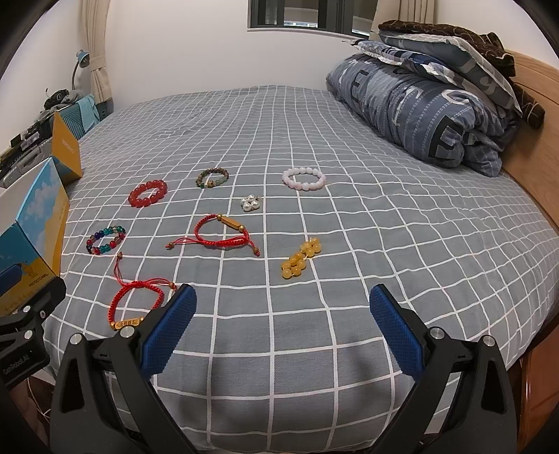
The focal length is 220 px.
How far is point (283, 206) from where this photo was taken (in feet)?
0.97

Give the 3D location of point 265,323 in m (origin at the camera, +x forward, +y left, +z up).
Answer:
(0.166, 0.017, -0.080)

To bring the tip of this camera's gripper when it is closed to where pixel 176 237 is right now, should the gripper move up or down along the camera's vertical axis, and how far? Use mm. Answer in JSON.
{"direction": "up", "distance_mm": 24}

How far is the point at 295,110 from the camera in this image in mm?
808

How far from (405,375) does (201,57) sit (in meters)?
1.43

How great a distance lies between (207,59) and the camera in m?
0.88

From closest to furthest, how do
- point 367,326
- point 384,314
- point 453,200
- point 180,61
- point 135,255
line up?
point 384,314
point 367,326
point 135,255
point 453,200
point 180,61

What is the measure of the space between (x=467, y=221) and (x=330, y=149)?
0.34 meters

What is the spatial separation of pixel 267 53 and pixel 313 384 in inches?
52.06

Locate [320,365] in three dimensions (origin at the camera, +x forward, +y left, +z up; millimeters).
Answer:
(139, -27, -106)

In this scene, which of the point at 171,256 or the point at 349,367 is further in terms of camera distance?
the point at 171,256

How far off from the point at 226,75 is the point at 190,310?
1277mm

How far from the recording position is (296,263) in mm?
226

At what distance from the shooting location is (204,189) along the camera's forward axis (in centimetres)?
32.6

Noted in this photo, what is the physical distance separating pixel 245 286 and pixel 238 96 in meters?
1.04

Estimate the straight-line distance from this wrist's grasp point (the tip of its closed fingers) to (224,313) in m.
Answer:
0.08

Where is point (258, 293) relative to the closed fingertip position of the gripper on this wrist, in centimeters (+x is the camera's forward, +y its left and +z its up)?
(6.6, 2.7, -2.6)

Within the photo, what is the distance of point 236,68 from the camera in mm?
940

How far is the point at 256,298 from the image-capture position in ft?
0.62

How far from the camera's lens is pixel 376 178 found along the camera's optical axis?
0.36 metres

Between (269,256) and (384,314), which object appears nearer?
(384,314)

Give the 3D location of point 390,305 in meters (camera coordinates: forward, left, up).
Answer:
(0.089, -0.050, -0.037)

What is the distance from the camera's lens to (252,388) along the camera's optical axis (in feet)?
0.41

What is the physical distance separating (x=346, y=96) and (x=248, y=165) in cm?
72.5

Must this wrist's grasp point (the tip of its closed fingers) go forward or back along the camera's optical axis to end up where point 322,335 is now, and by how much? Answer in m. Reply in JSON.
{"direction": "forward", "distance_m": 0.029}

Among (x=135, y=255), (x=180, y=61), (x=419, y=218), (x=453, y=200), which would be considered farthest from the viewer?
(x=180, y=61)
